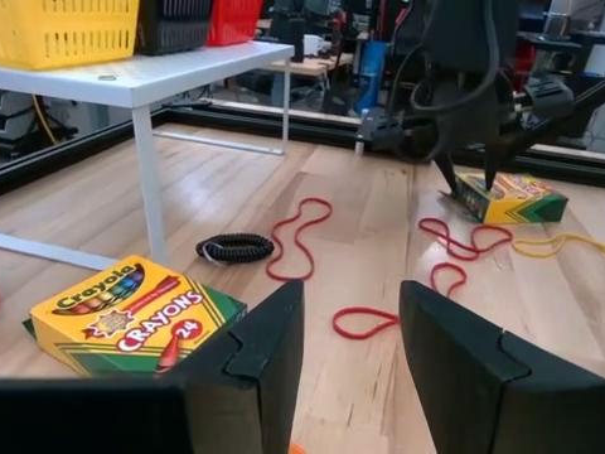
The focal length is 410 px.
In the gripper frame, where vertically is the crayon box @ column 131, row 314 compared with the gripper's line of pointing in cm? Answer in JSON. Use signs: + is up.
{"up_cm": -6.5}

Tell me the sideways distance I'd have to cover to line up with the crayon box @ column 131, row 314. Give it in cm. Answer in JSON. Positive means right.
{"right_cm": -11.3}

How far must I push the gripper forward so the fingertips line up with the crayon box @ column 131, row 314 in cm? Answer in JSON.
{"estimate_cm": 9.8}

